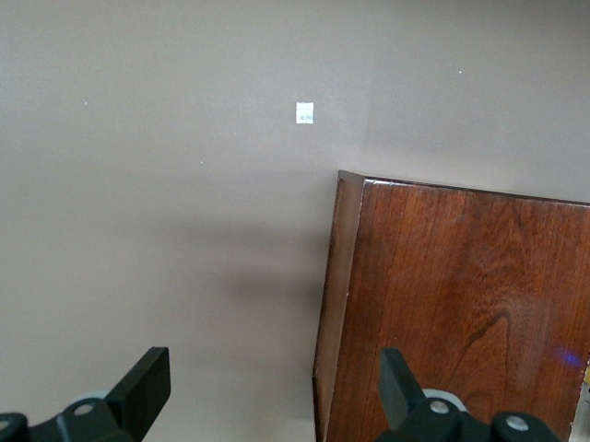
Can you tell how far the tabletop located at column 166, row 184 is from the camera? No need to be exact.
Looks like 21 inches.
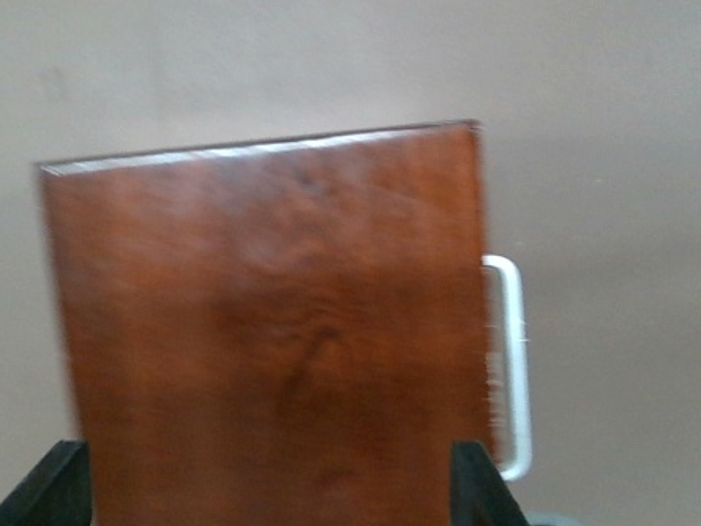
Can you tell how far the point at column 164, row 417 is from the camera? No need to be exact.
Looks like 14 inches.
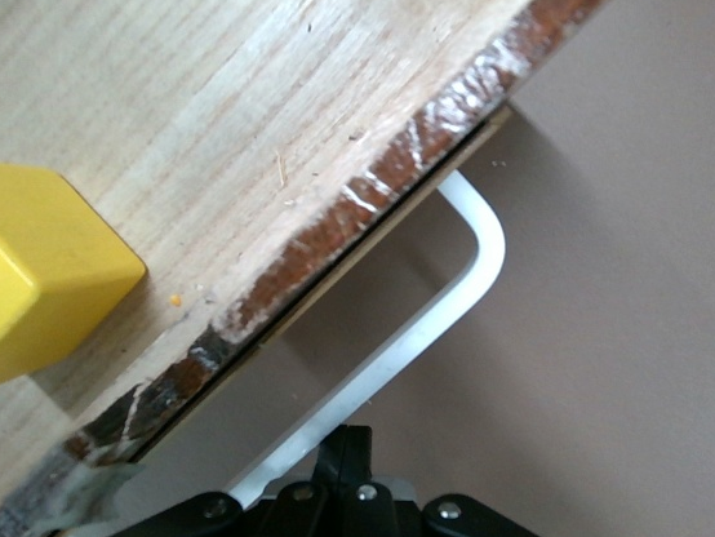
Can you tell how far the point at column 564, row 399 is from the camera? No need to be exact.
Looks like 11 inches.
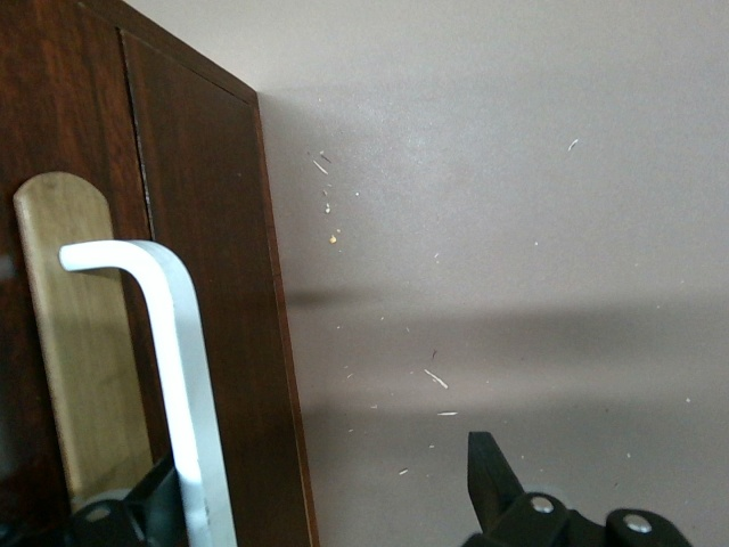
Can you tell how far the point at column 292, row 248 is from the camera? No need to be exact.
Looks like 11 inches.
